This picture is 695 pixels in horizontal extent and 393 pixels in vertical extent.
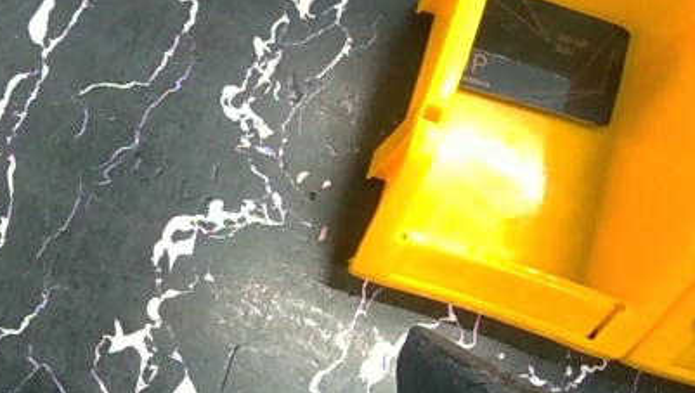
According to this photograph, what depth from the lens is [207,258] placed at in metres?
0.34

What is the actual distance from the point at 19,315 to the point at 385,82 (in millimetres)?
206

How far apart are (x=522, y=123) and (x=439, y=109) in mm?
107

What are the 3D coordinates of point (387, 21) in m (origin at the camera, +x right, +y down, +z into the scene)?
(0.017, -0.086, 0.388)

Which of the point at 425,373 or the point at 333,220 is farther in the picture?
the point at 333,220

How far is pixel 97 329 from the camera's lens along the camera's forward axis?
317 millimetres

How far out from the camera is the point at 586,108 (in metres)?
0.40

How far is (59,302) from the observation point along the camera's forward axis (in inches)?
12.43

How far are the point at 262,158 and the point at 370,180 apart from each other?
0.05m

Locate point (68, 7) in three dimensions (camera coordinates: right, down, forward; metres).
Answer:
(-0.134, -0.092, 0.351)

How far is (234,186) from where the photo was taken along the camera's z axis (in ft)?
1.14

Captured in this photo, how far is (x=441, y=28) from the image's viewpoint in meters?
0.32

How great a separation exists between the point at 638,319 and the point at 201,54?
0.726 ft

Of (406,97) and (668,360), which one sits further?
(406,97)

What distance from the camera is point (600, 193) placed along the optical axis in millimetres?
389

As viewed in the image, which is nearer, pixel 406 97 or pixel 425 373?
pixel 425 373

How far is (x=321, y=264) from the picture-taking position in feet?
1.15

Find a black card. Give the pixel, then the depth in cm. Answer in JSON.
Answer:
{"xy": [550, 56], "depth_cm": 39.7}
